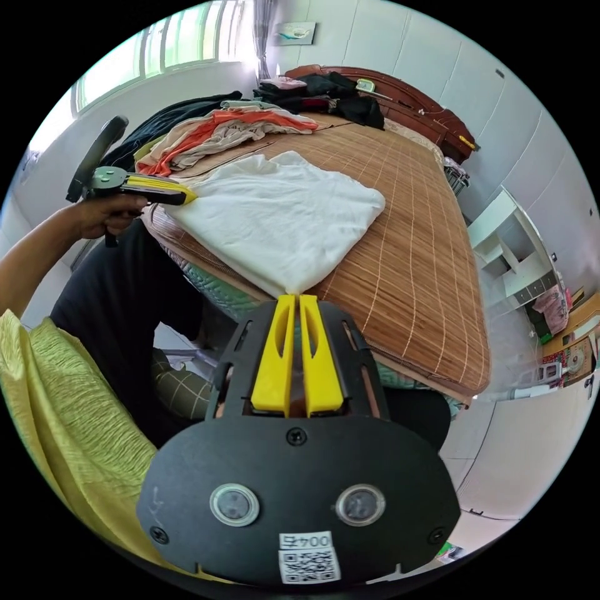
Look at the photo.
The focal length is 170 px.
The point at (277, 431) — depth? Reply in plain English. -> Maybe 5 centimetres.
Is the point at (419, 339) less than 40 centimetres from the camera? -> Yes.
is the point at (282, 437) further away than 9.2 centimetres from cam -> No.
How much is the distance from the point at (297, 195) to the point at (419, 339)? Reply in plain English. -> It comes to 37 centimetres.
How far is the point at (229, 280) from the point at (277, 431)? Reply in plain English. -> My estimate is 25 centimetres.
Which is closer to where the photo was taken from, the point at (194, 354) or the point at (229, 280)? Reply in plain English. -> the point at (229, 280)
